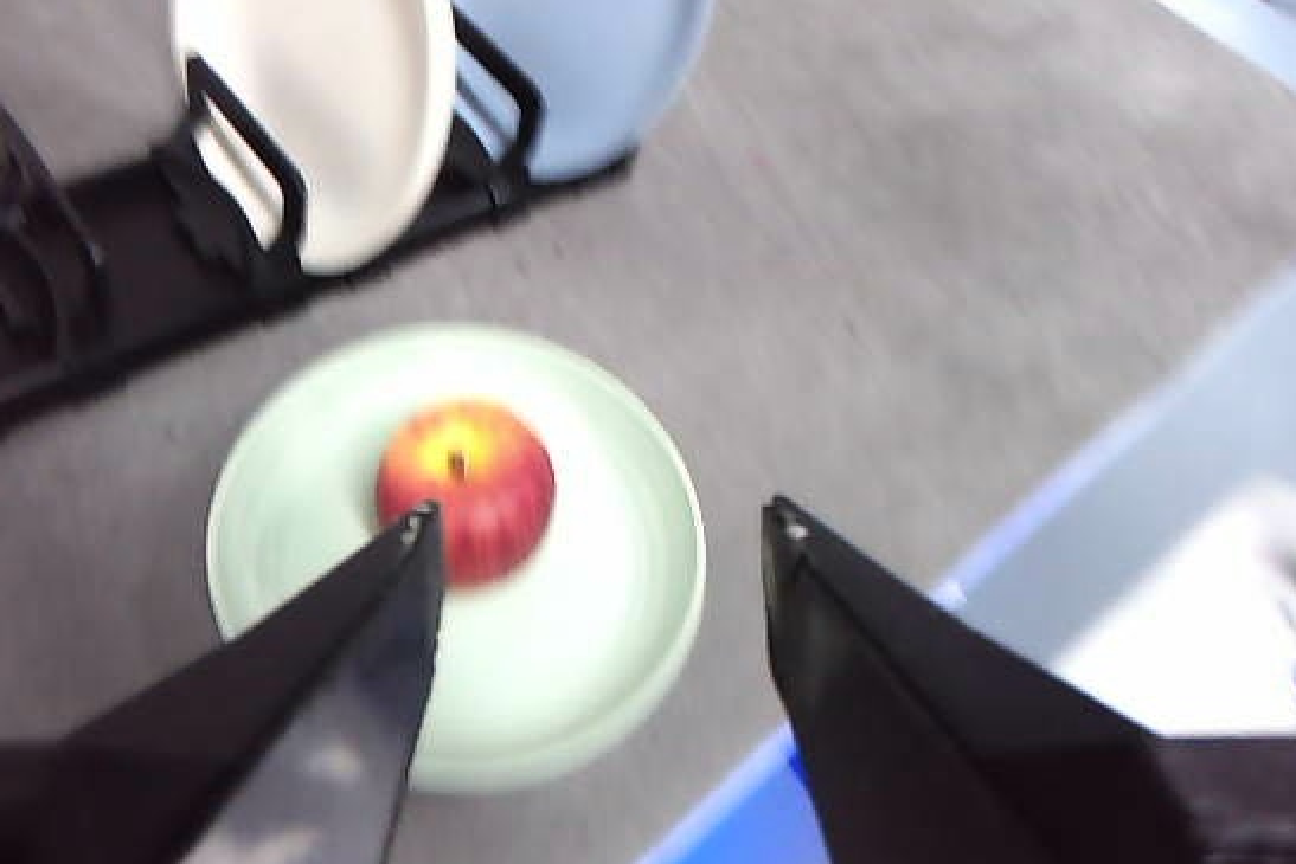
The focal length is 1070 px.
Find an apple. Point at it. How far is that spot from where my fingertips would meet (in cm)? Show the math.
Where the fingertips would meet: at (604, 535), depth ≈ 13.3 cm
Apple: at (470, 458), depth ≈ 41.4 cm
Ahead = object depth - fingertip depth = 41.4 - 13.3 = 28.1 cm
Right of the fingertips ≈ -5.2 cm
Down from the fingertips ≈ 2.7 cm
Distance = √(ahead² + right² + down²) = √(28.1² + (-5.2)² + 2.7²) = 28.7 cm
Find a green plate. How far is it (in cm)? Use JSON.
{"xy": [557, 654], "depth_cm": 43.3}
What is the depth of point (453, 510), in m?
0.40
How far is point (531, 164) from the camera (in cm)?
57.5
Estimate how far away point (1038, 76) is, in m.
0.79
